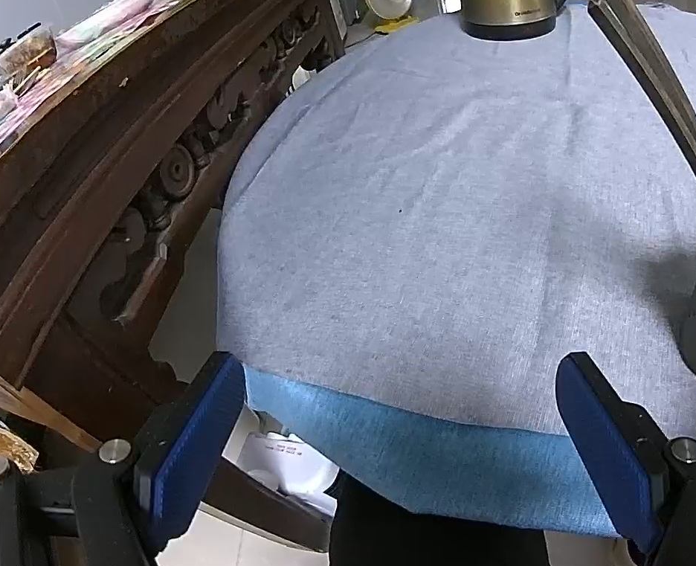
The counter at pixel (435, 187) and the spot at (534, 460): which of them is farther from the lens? Of the counter at pixel (435, 187) and the spot at (534, 460), the more distant from the viewpoint is the counter at pixel (435, 187).
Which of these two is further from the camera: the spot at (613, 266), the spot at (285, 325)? As for the spot at (613, 266) and the spot at (285, 325), the farther away is the spot at (285, 325).
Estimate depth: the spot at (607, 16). From where the picture was taken, the spot at (607, 16) is about 12 centimeters away.
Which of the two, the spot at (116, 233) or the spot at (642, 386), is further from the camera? Comparing the spot at (642, 386) and the spot at (116, 233), the more distant object is the spot at (116, 233).
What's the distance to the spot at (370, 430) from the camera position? The distance between the camera and the spot at (370, 430) comes out to 27 centimeters.
